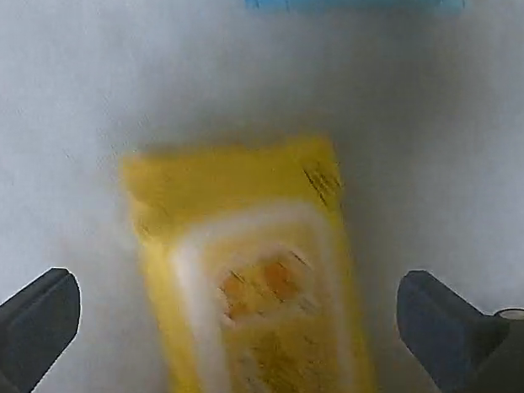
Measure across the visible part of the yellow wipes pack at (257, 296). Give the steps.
Physical size ≈ 7.7 cm
Endpoints: (156, 314), (353, 280)
Apparent size = √((353 − 156)² + (314 − 280)²) = 200 px
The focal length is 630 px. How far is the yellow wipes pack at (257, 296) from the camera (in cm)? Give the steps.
Depth = focal length × physical size / apparent size = 630 × 7.7 / 200 = 24.3 cm
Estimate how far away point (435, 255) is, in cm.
30.8
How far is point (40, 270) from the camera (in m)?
0.24
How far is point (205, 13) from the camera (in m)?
0.27
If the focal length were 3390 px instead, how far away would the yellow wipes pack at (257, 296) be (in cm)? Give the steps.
Depth = focal length × physical size / apparent size = 3390 × 7.7 / 200 = 130.5 cm
